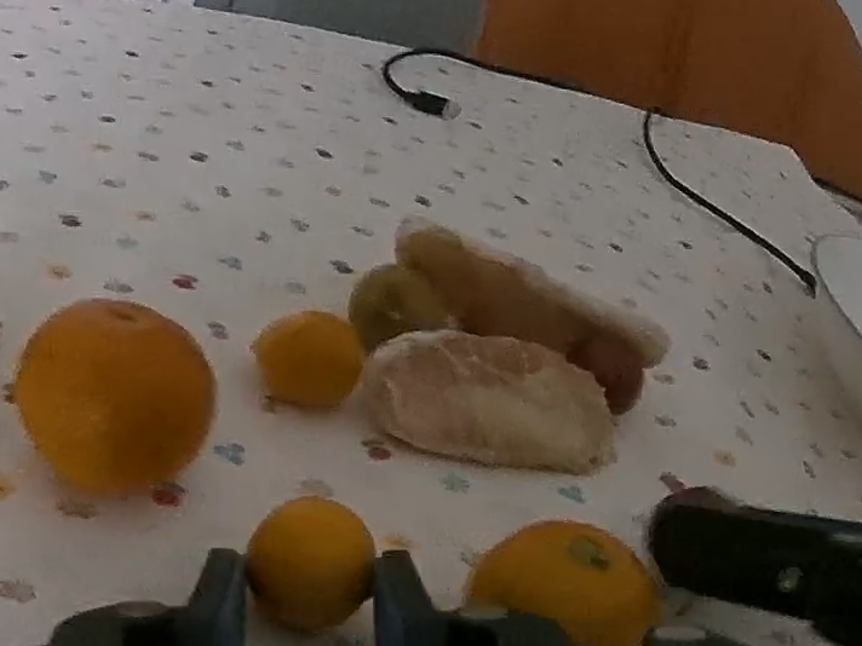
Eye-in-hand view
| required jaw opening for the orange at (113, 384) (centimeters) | 3.9 |
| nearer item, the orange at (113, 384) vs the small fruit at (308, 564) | small fruit |
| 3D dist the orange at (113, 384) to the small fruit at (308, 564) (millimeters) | 55 |
